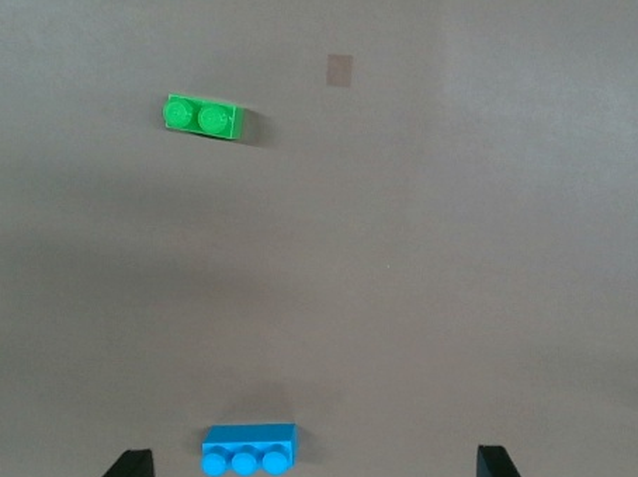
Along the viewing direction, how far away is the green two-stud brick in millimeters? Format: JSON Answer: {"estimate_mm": 491}
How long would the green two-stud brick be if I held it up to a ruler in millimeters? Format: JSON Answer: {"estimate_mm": 71}
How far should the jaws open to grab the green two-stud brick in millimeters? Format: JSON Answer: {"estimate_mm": 30}
